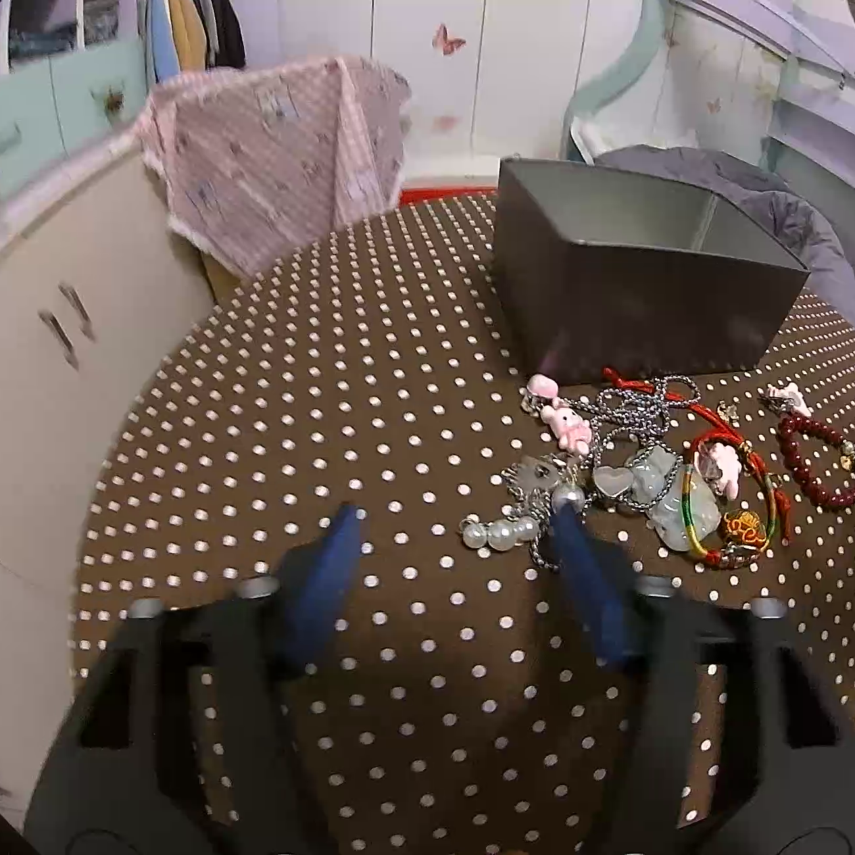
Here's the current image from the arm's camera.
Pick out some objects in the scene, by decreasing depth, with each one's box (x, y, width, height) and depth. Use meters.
- pink patterned cloth: [135, 57, 275, 221], 0.702 m
- pink pig charm: [540, 398, 52, 58], 0.146 m
- pink pig charm: [694, 443, 49, 59], 0.138 m
- silver chain necklace: [458, 376, 242, 195], 0.135 m
- dark brown box: [493, 159, 316, 225], 0.127 m
- colorful braided bracelet: [681, 428, 108, 141], 0.115 m

